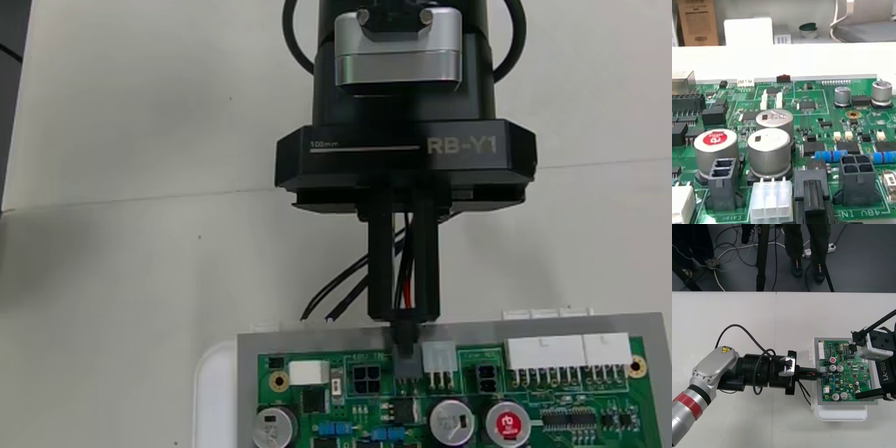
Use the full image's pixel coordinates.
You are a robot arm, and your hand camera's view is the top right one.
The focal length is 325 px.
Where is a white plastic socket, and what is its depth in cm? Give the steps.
Position in the image: (771, 204)
Edges: (749, 205), (793, 202)
Apparent span = sqrt((793 - 749)**2 + (205 - 202)**2) = 44 px
True span ~ 1.5 cm
Depth = focal length * true span / apparent span = 325 * 1.5 / 44 = 11.1 cm
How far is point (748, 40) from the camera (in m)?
2.447
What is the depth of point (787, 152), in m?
0.139
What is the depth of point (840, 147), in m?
0.160
